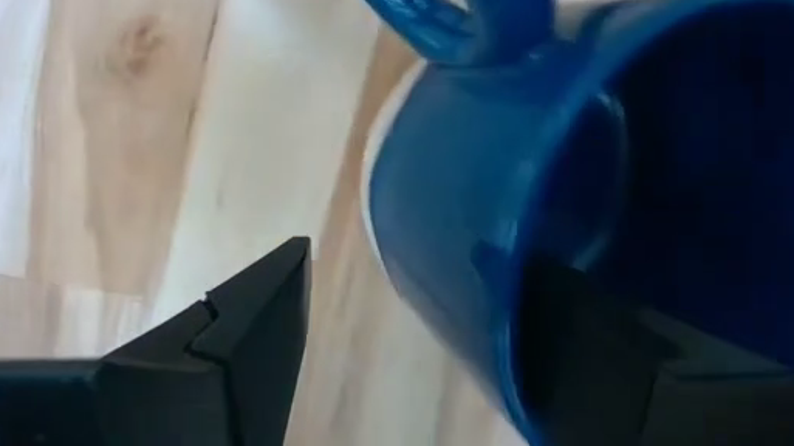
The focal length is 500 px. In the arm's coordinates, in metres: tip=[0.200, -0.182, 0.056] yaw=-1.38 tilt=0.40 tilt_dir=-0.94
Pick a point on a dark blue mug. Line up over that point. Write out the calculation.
Dark blue mug: at (604, 198)
Going straight down, the gripper lands at: (324, 199)
Error right in the picture ≈ 0.075 m
Error up in the picture ≈ 0.003 m
Picture right, in the arm's axes = (cos(yaw), sin(yaw)) = (cos(-1.38), sin(-1.38)) = (0.190, -0.982)
Picture up, in the arm's axes = (-sin(yaw), cos(yaw)) = (0.982, 0.190)
Move = error right × picture right + error up × picture up = 0.075 × (0.190, -0.982) + 0.003 × (0.982, 0.190) = (0.017, -0.073) m
Target = tip + move = (0.200, -0.182) + (0.017, -0.073) = (0.217, -0.255) m
Length of the move = √(0.017² + (-0.073)²) = 0.075 m
Lined up already (within 0.02 m)? 0.075 ≥ 0.02, so no
